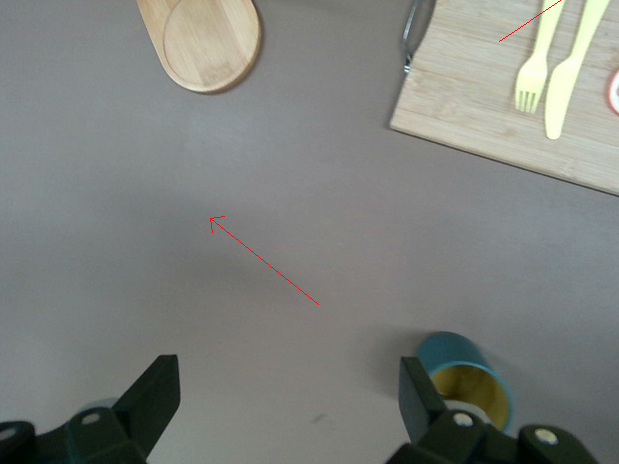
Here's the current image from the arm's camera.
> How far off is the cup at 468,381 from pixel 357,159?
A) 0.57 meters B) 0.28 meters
B
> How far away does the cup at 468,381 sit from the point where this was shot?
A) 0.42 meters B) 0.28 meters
A
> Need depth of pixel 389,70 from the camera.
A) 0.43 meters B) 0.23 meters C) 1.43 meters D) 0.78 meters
A
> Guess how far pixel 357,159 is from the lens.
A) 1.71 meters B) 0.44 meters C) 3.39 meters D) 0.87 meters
B
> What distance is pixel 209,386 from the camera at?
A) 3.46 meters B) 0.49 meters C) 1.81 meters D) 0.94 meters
B
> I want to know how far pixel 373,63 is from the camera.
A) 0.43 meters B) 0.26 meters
A
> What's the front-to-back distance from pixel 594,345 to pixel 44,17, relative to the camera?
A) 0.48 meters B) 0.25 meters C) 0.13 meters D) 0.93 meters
C
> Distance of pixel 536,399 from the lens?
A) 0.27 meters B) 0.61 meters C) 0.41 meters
C
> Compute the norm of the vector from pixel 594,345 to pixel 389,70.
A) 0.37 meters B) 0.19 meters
A
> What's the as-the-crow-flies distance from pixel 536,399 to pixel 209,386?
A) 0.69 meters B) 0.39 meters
B
